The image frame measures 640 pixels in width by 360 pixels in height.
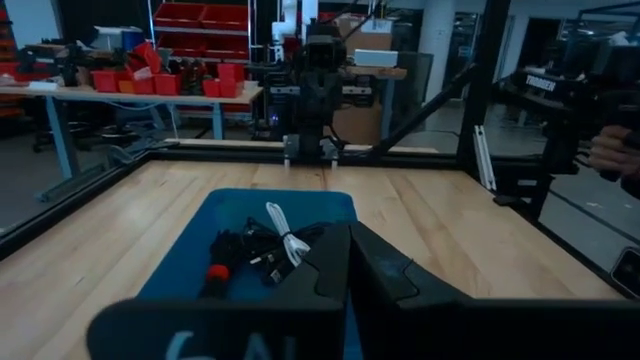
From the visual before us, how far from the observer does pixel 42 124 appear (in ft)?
12.369

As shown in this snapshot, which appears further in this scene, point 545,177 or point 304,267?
point 545,177

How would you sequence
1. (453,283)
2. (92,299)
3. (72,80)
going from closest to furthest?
1. (92,299)
2. (453,283)
3. (72,80)

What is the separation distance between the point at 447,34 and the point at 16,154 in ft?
17.421

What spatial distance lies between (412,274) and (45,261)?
47.6cm

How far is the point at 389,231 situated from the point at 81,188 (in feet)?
1.670

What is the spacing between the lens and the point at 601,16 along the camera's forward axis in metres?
4.277

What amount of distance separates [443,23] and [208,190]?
15.428 ft

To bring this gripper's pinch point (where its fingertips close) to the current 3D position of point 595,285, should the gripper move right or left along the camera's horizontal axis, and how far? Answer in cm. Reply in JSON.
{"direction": "right", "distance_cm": 32.4}

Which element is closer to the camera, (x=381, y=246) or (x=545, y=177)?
(x=381, y=246)

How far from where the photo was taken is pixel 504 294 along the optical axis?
14.54 inches

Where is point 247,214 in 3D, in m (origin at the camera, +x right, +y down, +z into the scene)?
(-0.099, 0.041, 0.428)

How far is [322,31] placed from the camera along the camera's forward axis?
1.862ft

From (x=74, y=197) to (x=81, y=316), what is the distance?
0.279 meters

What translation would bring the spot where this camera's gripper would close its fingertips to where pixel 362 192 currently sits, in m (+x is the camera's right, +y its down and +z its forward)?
(0.067, -0.002, 0.517)

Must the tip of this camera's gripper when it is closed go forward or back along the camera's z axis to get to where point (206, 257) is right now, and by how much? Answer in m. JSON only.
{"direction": "forward", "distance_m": 0.270}

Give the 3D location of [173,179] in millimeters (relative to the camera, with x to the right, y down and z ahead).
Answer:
(-295, -8, 639)

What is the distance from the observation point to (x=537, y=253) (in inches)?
17.89

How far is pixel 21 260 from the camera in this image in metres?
0.383

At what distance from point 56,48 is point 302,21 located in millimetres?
1874

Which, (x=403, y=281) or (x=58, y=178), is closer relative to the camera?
(x=403, y=281)

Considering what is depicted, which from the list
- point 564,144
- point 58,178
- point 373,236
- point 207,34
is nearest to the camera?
point 373,236

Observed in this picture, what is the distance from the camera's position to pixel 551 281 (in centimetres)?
39.5

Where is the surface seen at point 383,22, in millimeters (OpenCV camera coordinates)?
(488, -1284, 2567)

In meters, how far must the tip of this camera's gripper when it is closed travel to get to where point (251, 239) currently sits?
0.307

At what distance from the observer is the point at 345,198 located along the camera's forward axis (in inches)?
16.78

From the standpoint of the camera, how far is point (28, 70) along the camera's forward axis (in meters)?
2.286
